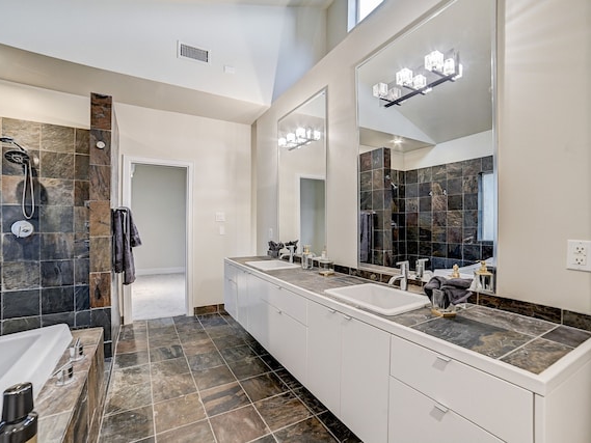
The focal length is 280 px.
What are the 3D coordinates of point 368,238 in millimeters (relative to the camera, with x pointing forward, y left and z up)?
(2225, -570, -131)

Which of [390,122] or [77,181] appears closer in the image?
[390,122]

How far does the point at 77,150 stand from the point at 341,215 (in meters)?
2.79

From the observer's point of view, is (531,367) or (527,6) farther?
(527,6)

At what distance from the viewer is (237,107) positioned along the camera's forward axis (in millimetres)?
3537

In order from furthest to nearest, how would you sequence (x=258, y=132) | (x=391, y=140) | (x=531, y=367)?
(x=258, y=132) → (x=391, y=140) → (x=531, y=367)

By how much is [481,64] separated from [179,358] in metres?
3.16

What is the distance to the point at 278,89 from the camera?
3534mm

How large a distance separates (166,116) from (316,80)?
6.81 feet

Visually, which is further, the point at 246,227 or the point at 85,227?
the point at 246,227

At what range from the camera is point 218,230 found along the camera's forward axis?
3.97 metres

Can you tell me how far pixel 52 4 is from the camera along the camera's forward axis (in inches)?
91.8

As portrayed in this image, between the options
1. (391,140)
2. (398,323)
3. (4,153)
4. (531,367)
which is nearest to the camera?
(531,367)

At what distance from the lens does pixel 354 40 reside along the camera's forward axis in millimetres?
2298

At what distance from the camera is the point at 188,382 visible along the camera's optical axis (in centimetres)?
221

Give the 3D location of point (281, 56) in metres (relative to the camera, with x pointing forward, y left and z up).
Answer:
(3.50, 0.17, 2.07)

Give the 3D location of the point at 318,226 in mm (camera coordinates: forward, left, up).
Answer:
(2780, -222, -51)

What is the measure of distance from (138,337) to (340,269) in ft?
7.73

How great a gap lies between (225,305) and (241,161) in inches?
81.8

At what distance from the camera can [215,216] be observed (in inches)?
155

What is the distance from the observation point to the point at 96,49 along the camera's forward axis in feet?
8.36

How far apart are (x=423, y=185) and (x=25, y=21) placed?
344 cm

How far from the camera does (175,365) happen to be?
2.45m
